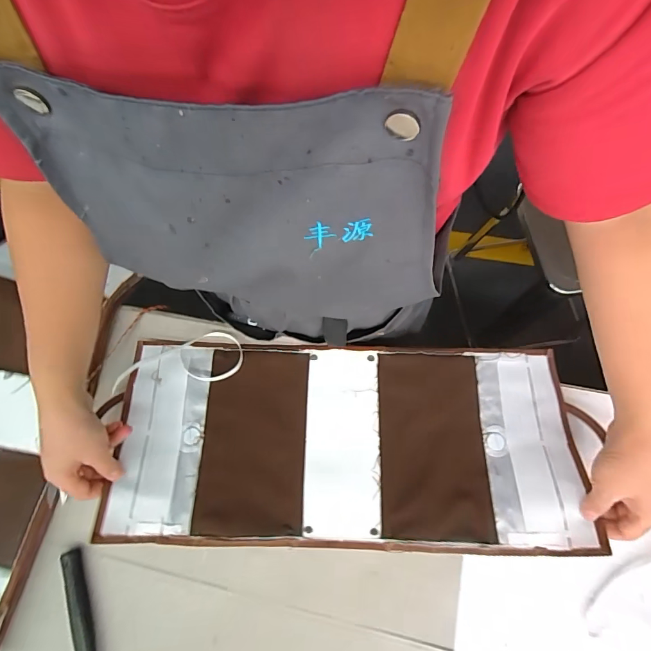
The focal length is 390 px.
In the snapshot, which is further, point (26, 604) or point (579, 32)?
point (26, 604)

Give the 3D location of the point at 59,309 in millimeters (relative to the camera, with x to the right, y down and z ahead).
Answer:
(-249, -15, 365)

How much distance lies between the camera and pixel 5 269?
53.4cm

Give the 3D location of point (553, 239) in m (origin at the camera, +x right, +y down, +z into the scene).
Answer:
(0.469, -0.176, 0.805)

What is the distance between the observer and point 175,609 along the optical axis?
44.6 cm

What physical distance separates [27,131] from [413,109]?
0.19 m

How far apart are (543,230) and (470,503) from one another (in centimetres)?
63.6

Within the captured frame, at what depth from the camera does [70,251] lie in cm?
36.3

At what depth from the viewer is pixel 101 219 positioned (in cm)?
26.5

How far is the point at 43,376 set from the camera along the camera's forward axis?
360 mm

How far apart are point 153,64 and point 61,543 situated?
53.4 centimetres

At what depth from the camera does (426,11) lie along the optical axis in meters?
0.14

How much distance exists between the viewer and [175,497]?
439 mm

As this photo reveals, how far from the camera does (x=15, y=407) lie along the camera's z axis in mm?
501

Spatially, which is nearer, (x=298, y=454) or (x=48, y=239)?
(x=48, y=239)

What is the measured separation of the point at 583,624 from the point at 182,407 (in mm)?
519

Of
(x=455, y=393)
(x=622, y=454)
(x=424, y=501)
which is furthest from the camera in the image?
(x=455, y=393)

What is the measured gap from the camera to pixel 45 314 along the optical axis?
0.36 m

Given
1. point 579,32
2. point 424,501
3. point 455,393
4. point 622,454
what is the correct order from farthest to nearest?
point 455,393 → point 424,501 → point 622,454 → point 579,32

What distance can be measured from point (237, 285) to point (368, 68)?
0.16m

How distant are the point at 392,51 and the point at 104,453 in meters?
0.43

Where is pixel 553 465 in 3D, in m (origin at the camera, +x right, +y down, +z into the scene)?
(0.251, 0.153, 0.429)
